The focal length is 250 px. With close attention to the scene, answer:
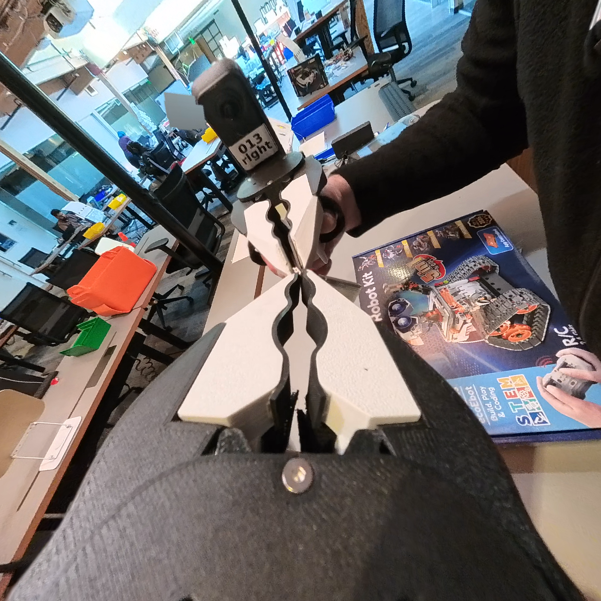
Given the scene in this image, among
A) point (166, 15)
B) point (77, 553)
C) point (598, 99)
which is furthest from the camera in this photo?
point (166, 15)

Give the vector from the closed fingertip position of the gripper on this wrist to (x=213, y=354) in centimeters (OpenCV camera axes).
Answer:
(-2.8, 3.3, -7.0)

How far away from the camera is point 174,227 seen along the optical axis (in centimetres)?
83.7

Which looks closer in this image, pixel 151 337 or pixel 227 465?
pixel 227 465

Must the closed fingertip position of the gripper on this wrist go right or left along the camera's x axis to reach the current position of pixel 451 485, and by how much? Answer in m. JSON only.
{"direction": "right", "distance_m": 0.030}

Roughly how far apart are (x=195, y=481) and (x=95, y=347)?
6.769 feet

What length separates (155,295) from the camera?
2.633 meters

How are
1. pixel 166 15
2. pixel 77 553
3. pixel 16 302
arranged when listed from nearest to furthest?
pixel 77 553, pixel 16 302, pixel 166 15

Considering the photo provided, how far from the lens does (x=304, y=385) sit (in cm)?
44.4

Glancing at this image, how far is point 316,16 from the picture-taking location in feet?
9.759

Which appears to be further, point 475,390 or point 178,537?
point 475,390

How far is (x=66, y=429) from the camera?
1.261 metres

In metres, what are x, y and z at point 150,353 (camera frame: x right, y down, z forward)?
(-1.200, 0.422, 2.016)

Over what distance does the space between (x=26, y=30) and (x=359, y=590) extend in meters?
7.205

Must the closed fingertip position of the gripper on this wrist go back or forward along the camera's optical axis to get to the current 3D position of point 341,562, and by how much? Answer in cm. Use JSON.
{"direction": "back", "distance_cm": 11.2}

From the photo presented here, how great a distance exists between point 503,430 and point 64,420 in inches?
73.65

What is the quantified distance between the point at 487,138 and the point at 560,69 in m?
0.132

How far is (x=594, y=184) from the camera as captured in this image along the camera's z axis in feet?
0.528

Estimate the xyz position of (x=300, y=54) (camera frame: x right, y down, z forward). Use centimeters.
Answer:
(0.2, -268.2, 274.7)

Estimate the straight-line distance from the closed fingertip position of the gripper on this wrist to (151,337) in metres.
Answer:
3.144

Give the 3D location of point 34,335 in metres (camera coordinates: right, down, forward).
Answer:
(-2.951, 0.390, 2.795)

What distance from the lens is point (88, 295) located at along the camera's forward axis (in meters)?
1.551

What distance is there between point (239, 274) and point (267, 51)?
524.3 centimetres

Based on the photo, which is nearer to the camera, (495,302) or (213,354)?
(213,354)

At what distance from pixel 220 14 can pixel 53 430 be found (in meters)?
6.512

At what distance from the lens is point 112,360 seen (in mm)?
1453

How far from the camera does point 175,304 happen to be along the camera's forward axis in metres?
2.957
